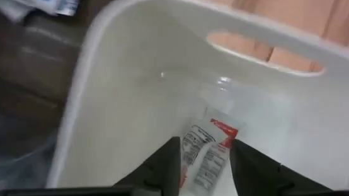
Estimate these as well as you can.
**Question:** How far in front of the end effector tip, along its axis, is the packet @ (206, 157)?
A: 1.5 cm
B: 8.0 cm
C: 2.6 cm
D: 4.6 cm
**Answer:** C

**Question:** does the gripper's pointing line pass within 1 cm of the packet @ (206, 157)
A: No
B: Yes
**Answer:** A

